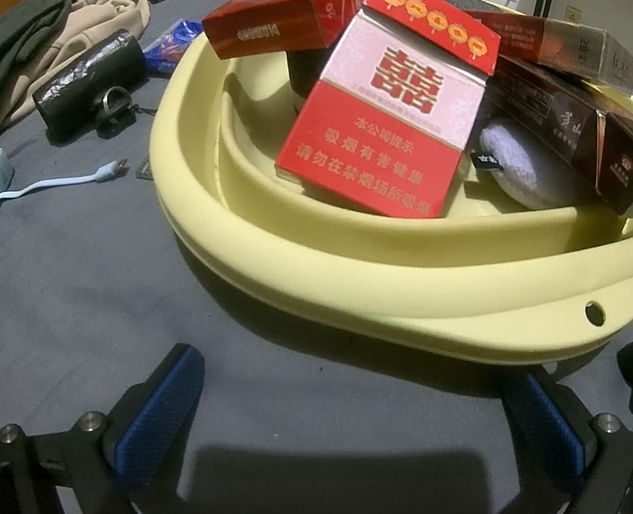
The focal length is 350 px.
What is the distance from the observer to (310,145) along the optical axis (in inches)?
3.99

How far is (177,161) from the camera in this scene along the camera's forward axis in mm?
106

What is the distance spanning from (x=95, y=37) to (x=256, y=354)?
0.307m

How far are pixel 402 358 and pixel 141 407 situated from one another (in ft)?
0.257

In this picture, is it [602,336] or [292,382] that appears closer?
[602,336]

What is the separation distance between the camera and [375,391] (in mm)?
99

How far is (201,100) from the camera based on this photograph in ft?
0.467

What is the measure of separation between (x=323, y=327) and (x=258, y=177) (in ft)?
0.173

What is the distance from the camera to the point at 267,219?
109 mm

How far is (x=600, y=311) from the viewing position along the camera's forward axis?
73 mm

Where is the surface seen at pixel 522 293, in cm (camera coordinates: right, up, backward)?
(5.2, -0.9, -7.6)

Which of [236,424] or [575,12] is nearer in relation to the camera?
[236,424]

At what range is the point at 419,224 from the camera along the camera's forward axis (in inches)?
3.73

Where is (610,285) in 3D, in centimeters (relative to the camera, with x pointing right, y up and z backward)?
(8.8, -0.9, -7.6)

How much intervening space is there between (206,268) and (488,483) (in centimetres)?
12.3

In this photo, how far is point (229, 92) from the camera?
14.6 centimetres

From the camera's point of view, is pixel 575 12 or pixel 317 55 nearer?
pixel 317 55
